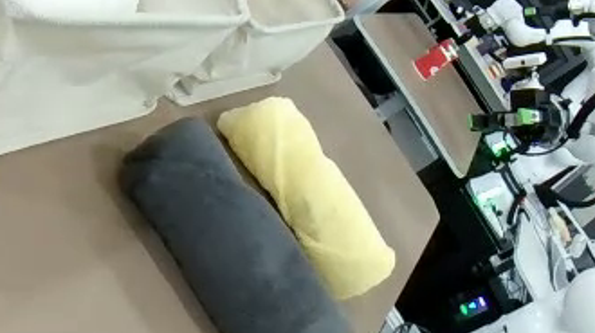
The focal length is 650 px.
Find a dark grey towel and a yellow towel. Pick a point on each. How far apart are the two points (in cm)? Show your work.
Dark grey towel: pixel (249, 272), depth ≈ 46.7 cm
Yellow towel: pixel (269, 132), depth ≈ 62.2 cm
Offset in the image plane ≈ 13.5 cm
Depth offset = 62.2 − 46.7 = 15.5 cm
Straight-line distance = √(offset in the image plane² + depth offset²) = √(13.5² + 15.5²) = 20.6 cm
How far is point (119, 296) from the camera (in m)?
0.450
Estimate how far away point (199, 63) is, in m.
0.547
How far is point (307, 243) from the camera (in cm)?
63.8
